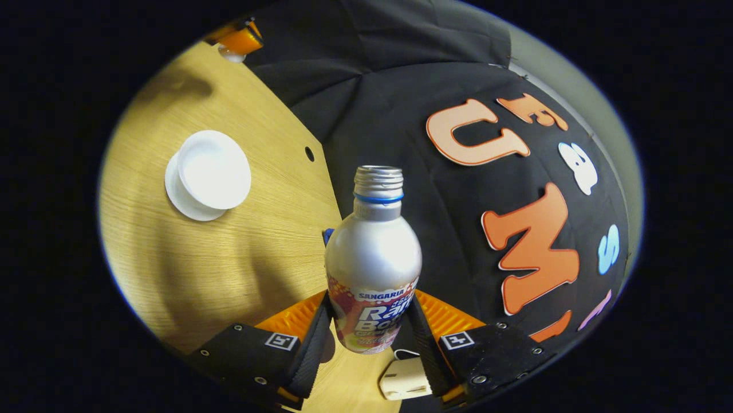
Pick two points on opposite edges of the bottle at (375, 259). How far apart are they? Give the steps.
True size ≈ 5.4 cm
Endpoints: (324, 259), (421, 259)
Size in the image = 421 - 324 = 97 px
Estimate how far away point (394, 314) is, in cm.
10.1
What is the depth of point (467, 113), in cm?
45.4
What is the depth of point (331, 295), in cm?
10.7
